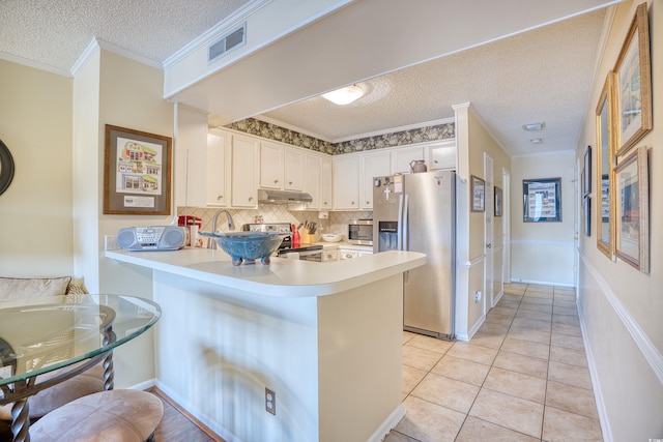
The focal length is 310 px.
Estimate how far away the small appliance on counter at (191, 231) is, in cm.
253.9
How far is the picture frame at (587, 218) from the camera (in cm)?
287.7
